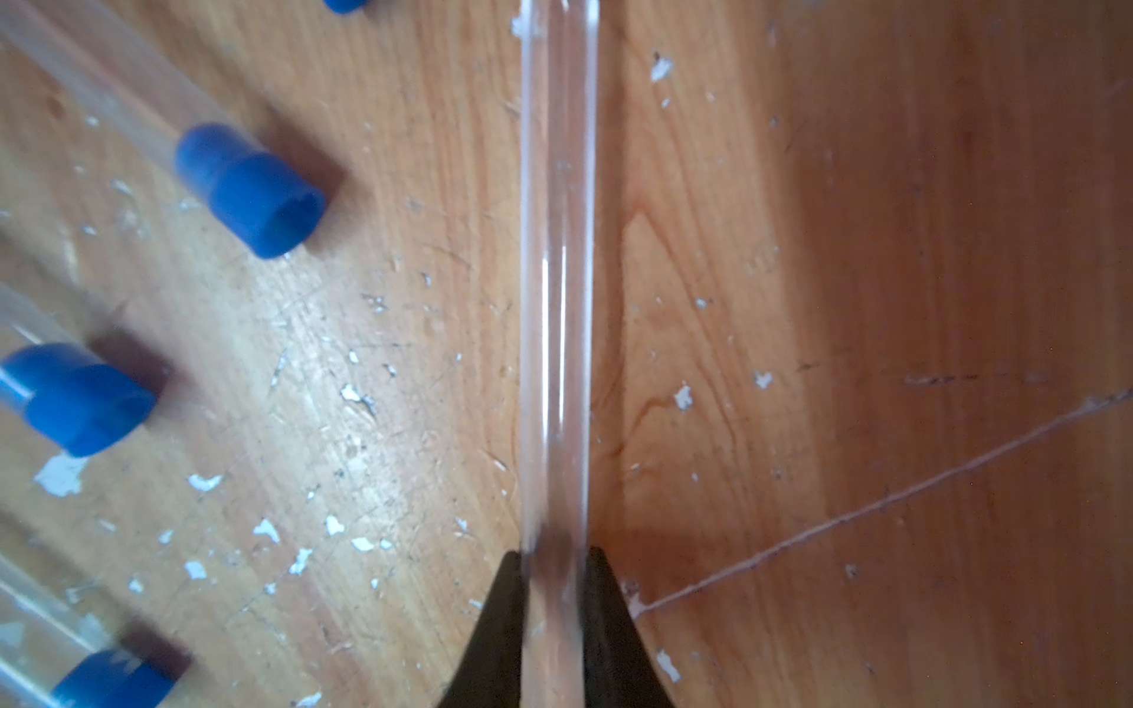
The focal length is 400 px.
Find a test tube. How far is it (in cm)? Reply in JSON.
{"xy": [84, 62], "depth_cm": 7.8}
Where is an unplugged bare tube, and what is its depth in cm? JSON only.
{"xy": [560, 23], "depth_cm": 7.7}
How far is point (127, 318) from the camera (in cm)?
9.1
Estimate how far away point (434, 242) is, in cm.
8.7
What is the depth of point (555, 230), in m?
0.084
